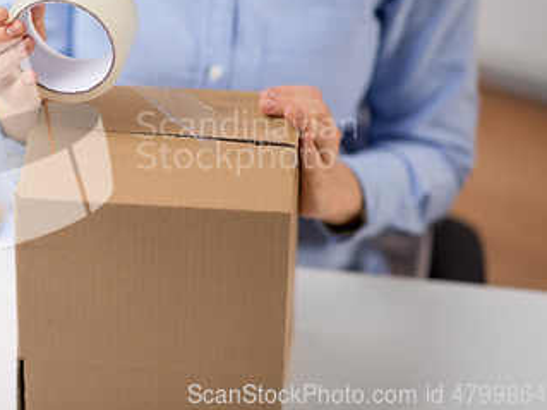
Give me the direct distance from the shirt sleeve at <424, 62> to the box flap at <155, 162>. Answer: ~14.6 in
Depth estimate for the shirt sleeve at <424, 62>, please. Answer: ~45.1 in
how long is the box flap at <155, 162> actually, not in the image Answer: ~7.0 in
How far away from the viewer does the box flap at <155, 162> sit? Answer: ~34.5 in
